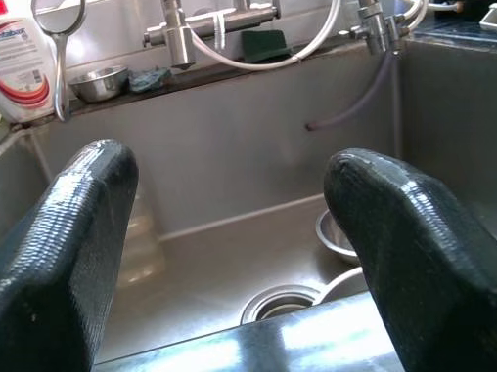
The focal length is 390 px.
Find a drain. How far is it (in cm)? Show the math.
Pixel: (277, 301)
Edge pixels: (243, 310), (316, 290)
Size in pixels = √((316 - 243)² + (310 - 290)²) = 76 px
Real size ≈ 8.7 cm
Depth = focal length × real size / size in pixels = 390 × 8.7 / 76 = 44.6 cm
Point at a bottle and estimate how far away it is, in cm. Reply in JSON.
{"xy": [12, 50], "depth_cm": 48.9}
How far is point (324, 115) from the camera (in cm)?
57.2
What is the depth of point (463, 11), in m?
0.510
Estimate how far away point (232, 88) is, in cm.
53.9
